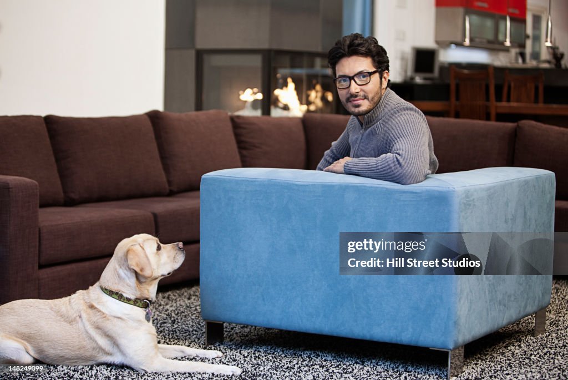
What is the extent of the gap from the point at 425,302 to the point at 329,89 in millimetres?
6027

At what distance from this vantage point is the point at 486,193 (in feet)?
7.63

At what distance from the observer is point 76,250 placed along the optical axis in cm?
324

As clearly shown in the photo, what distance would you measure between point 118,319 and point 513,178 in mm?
1355

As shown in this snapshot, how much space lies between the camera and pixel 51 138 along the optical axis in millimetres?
3854

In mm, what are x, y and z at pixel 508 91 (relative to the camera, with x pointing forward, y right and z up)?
(9516, 2825, 1240)

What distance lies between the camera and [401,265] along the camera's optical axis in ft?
7.58

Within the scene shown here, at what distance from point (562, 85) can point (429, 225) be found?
7480 millimetres

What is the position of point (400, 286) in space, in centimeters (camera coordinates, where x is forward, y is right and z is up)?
(231, 35, -29)

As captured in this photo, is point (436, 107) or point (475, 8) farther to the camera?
point (475, 8)

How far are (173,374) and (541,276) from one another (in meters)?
1.36

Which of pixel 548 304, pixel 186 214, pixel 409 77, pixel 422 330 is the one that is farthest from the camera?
pixel 409 77

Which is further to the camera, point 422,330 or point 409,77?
point 409,77

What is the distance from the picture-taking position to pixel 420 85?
355 inches

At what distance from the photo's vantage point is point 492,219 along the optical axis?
2371 millimetres

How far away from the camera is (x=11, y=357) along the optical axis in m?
2.34

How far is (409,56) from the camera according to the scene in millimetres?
9602

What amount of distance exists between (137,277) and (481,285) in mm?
1075

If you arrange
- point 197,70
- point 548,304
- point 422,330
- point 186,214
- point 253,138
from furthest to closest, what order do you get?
point 197,70
point 253,138
point 186,214
point 548,304
point 422,330

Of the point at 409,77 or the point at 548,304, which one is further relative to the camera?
the point at 409,77

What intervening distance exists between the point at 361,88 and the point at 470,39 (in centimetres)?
837

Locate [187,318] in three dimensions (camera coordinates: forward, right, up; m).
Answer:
(3.06, -0.39, -0.52)

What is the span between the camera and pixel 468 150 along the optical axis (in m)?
4.39
